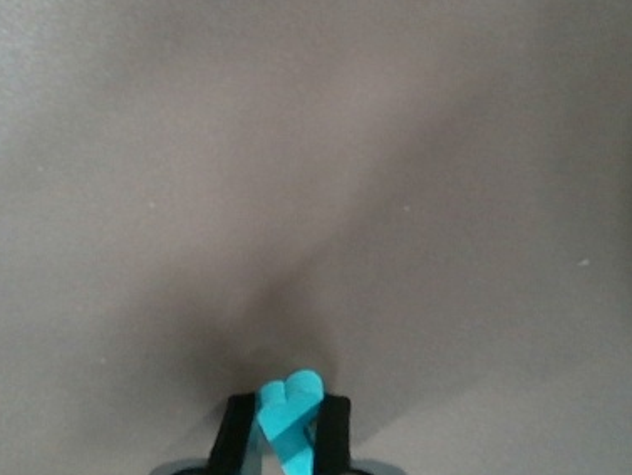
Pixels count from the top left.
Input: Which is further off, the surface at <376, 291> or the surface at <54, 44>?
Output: the surface at <376, 291>
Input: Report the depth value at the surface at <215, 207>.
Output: ~14.3 cm
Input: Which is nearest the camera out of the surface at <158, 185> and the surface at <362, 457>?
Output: the surface at <158, 185>
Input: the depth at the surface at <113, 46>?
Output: ~12.9 cm
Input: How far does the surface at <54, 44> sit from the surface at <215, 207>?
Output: ~4.6 cm
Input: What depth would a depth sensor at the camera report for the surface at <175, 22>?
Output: ~12.9 cm
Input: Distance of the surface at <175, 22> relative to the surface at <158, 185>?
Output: ~3.4 cm
